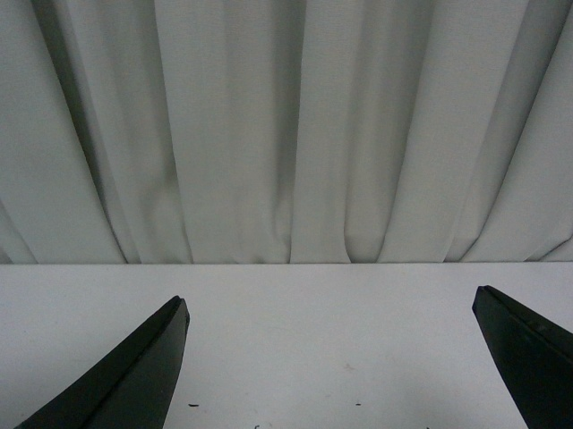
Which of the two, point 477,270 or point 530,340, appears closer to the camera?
point 530,340

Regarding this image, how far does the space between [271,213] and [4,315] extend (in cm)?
35.3

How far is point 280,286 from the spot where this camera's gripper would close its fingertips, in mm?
383

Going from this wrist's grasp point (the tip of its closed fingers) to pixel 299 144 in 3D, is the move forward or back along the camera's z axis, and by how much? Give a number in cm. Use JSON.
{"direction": "forward", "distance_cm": 27.1}

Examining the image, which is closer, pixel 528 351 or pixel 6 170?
pixel 528 351

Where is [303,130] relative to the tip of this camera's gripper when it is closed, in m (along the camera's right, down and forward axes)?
(0.009, -0.112, 0.261)

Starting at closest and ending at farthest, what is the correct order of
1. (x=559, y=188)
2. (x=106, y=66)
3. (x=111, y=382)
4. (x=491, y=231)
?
(x=111, y=382)
(x=106, y=66)
(x=559, y=188)
(x=491, y=231)

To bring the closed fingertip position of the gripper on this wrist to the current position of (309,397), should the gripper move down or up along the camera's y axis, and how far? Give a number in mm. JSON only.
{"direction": "down", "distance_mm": 151}

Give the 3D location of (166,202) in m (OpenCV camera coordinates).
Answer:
(-0.154, -0.021, 0.455)

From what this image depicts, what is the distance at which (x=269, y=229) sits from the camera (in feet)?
1.54

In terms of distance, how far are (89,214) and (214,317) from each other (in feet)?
0.69

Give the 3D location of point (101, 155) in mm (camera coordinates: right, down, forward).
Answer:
(-218, -74, 418)

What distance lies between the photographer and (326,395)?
0.34m

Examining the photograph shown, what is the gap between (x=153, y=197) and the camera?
1.462 feet

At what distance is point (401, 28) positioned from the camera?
1.078 ft

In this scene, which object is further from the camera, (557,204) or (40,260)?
(40,260)

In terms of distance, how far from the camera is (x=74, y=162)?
1.350ft

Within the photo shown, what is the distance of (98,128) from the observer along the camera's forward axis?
0.39 metres

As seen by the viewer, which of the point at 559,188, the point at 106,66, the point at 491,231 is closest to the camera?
the point at 106,66

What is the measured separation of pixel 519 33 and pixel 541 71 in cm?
5.0

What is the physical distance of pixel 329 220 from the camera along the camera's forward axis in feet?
1.46

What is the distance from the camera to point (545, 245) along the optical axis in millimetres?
488

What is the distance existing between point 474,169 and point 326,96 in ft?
0.62

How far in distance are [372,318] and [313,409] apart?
0.14m

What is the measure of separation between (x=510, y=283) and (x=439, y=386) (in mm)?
212

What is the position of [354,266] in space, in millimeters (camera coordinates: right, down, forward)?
(97, 68, 508)

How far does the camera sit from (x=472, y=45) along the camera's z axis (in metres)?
0.31
